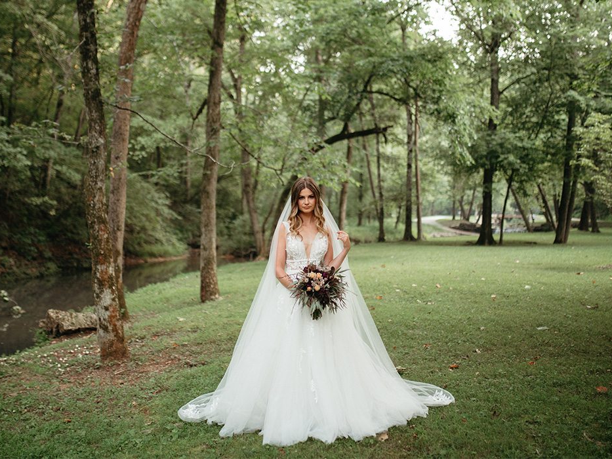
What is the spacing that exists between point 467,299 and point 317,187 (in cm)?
640

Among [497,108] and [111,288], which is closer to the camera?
[111,288]

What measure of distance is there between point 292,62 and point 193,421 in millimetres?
14874

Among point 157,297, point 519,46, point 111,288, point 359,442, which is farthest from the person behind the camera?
point 519,46

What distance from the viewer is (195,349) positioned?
7617mm

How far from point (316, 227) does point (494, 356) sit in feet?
11.3

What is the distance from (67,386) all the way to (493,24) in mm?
23651

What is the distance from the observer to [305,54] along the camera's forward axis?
23.3 m

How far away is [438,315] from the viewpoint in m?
8.86

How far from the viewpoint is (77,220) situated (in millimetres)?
24965

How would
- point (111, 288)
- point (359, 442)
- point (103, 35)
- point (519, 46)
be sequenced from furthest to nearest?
point (519, 46)
point (103, 35)
point (111, 288)
point (359, 442)

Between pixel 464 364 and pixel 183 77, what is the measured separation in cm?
1308

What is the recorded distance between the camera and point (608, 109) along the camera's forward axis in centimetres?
2044

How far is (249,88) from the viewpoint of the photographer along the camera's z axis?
1848 centimetres

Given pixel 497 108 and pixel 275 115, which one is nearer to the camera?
pixel 275 115

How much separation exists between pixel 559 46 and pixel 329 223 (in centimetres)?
2001

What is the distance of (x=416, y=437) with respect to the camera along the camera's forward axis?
4.26 meters

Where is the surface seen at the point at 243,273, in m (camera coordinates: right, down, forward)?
(-2.55, 1.79, 17.44)

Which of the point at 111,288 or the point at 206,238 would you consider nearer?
the point at 111,288

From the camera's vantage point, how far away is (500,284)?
11690 mm

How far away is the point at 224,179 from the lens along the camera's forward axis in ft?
114

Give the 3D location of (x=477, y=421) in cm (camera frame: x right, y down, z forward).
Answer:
(176, 197, 450)

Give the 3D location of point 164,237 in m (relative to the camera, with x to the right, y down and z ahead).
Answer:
(-9.78, 0.57, 29.78)
